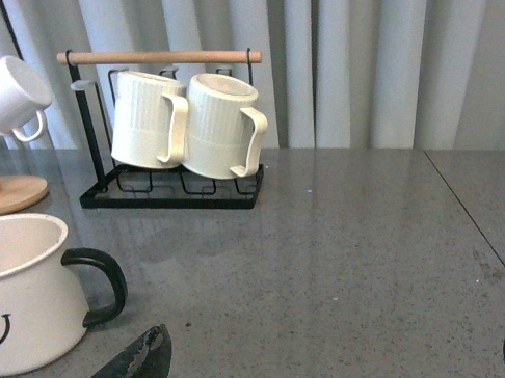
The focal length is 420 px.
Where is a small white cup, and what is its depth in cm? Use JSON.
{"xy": [151, 105], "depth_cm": 45.4}
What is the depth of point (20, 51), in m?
0.689
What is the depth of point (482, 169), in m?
0.636
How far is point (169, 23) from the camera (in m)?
0.646
